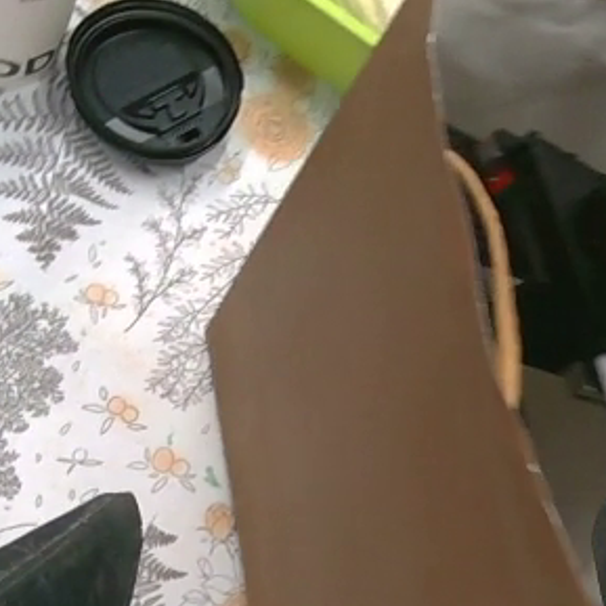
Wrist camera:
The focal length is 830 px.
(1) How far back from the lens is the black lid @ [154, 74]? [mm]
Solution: Around 450 mm.
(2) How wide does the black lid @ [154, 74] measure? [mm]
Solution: That'd be about 93 mm.
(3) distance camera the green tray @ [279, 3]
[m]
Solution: It's about 0.446 m away.
